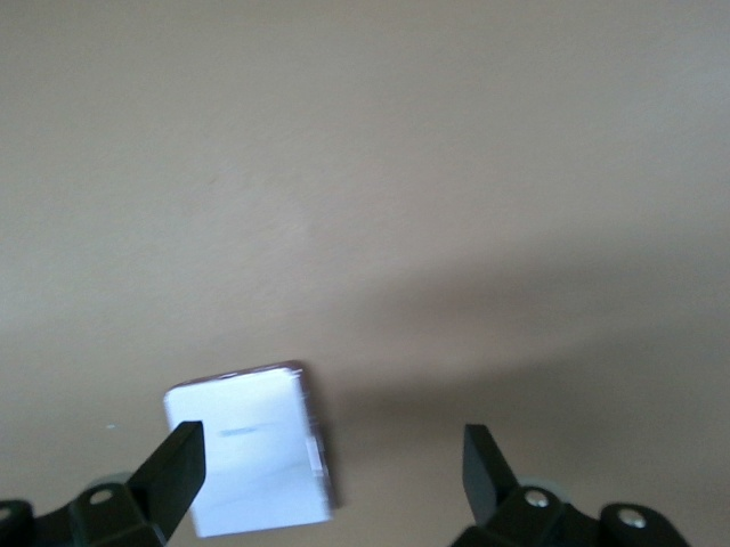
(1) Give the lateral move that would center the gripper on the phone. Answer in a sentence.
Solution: The side-to-side move that centers the gripper on the phone is 41 millimetres left.
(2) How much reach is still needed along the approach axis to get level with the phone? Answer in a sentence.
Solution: The phone lies ahead of the gripper tips, along the gripper axis, by 61 millimetres.
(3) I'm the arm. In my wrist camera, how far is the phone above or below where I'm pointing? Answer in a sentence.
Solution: In the eye-in-hand camera, the up/down gap between the gripper's aim and the phone is 54 millimetres down.
